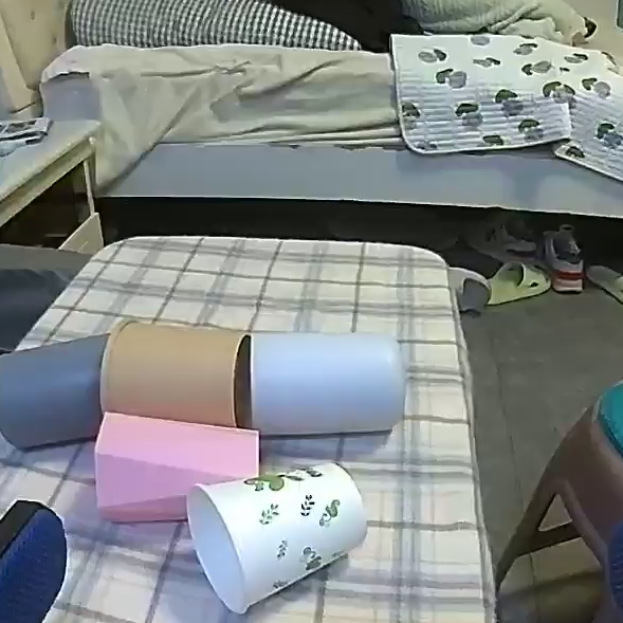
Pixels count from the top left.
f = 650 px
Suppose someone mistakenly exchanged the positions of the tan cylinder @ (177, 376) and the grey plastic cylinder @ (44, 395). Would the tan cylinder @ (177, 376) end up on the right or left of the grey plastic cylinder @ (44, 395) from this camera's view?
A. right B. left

B

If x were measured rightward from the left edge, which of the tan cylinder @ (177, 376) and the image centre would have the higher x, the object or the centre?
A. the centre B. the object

A

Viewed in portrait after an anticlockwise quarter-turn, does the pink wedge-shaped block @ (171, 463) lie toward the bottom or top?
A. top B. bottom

B

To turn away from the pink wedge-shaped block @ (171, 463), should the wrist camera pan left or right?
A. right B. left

A

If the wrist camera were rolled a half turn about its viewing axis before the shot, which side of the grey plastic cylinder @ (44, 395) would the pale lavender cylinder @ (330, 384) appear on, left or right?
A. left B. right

A

